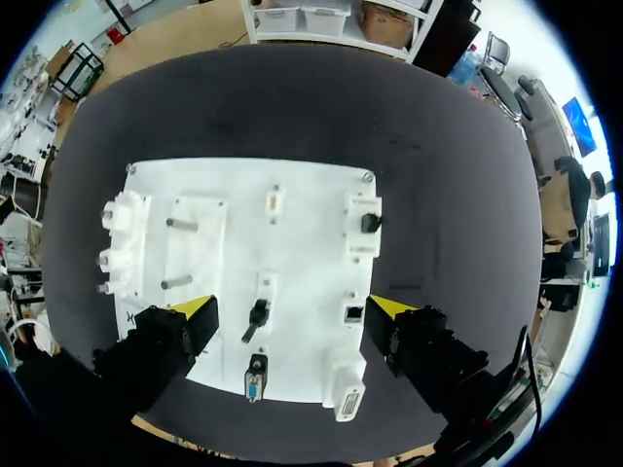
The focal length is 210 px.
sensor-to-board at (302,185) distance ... 18.8 cm.
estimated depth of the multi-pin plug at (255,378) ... 12.8 cm.
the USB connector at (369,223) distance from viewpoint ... 13.8 cm.
